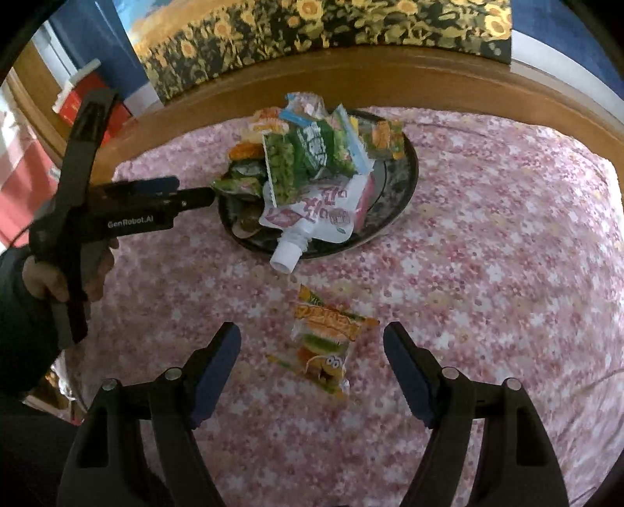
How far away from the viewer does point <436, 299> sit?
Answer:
132 mm
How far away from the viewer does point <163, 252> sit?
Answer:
211 mm
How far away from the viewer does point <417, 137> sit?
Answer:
186 mm
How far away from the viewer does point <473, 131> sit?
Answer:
166 mm
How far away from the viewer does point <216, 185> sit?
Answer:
185 mm
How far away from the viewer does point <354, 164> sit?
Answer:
129 mm
